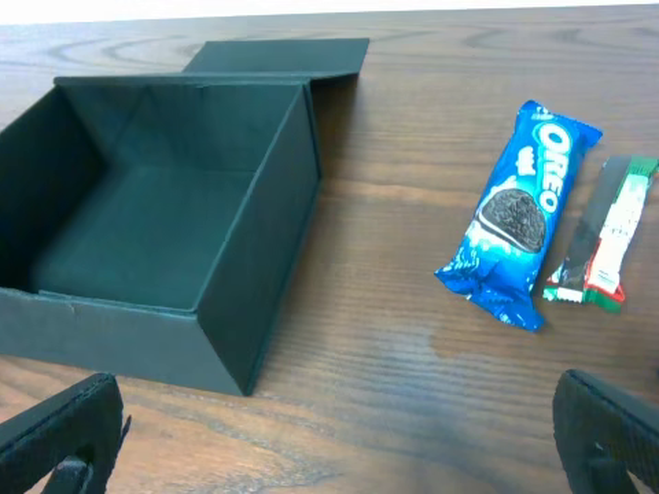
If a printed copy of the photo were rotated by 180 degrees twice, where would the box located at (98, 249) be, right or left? left
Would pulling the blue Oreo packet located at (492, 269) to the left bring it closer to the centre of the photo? yes
